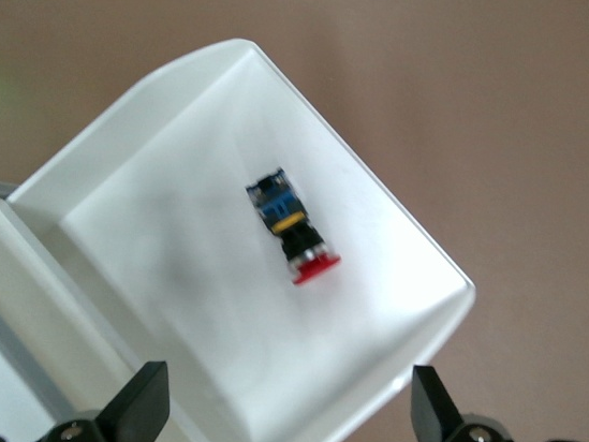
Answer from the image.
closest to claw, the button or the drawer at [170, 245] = button
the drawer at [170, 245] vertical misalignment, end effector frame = 2.4 cm up
